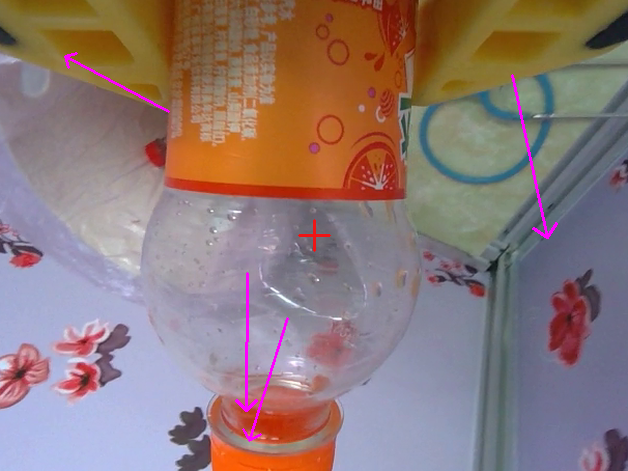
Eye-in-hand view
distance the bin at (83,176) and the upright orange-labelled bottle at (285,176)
~0.44 metres
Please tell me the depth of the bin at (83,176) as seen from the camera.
~0.43 metres
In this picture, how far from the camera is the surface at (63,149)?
~0.40 metres
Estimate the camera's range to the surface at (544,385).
~0.46 metres
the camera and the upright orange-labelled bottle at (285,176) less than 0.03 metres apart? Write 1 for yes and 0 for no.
0
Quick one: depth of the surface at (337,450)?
~0.45 metres
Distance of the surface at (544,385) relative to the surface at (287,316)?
~0.49 metres
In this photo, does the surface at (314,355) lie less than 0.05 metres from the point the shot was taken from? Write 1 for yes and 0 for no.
0
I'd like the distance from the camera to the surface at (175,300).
~0.09 metres
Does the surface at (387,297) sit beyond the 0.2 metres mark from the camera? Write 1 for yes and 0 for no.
0
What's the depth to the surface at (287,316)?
~0.08 metres
